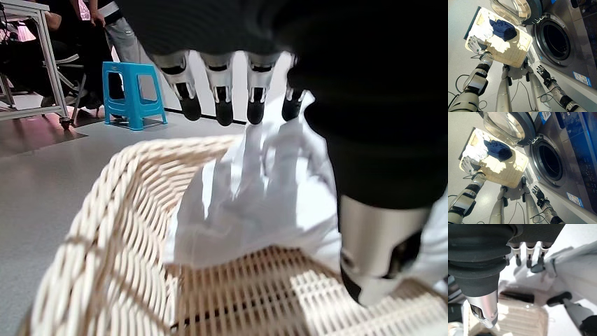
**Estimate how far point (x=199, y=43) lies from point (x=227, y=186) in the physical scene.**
11.3 centimetres

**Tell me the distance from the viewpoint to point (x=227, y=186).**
17.4 centimetres

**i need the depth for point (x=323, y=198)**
15.8 centimetres

